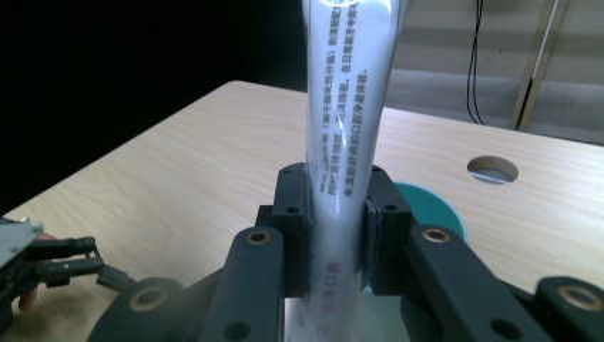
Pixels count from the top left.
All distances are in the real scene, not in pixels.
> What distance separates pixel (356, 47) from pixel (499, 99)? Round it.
168 cm
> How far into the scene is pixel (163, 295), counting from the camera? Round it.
6 cm
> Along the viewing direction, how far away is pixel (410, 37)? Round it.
148 cm
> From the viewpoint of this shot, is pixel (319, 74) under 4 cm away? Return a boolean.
false
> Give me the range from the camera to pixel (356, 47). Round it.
7 cm
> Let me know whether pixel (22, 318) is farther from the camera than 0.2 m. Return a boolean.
true
